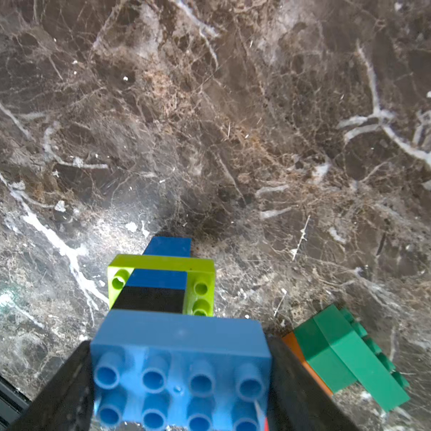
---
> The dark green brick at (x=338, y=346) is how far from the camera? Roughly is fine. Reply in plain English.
The camera sees the dark green brick at (x=338, y=346) at a depth of 17cm.
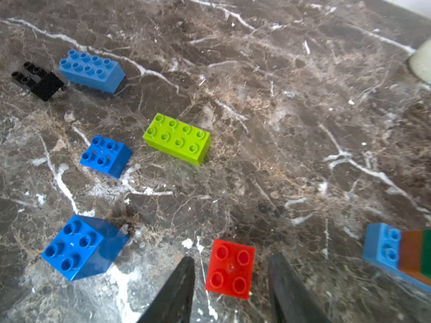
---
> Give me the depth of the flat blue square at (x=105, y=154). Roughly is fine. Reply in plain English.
The camera is separated from the flat blue square at (x=105, y=154) by 18cm.
